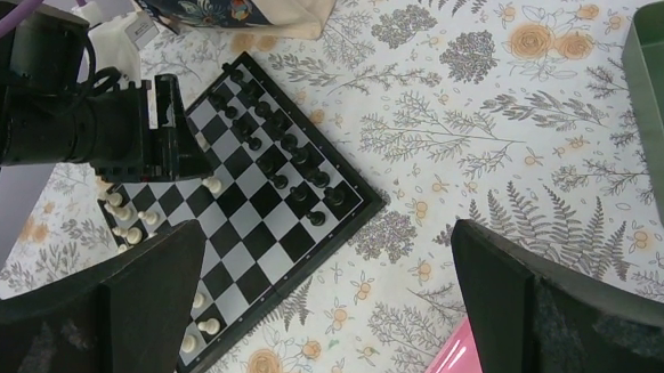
With respect to the gripper tips, the lateral displacement of the white pawn at <212, 183> is 5.3 in left.
The approach-axis offset between the TCP and the board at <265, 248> is 6.5 in.
To bring the tool in line with the board, nudge it left.
Compared with the fingertips, the green tray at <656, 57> sits off to the side by 11.5 in right.
Depth-wise, along the approach, the green tray lies in front of the fingers by 9.9 in.
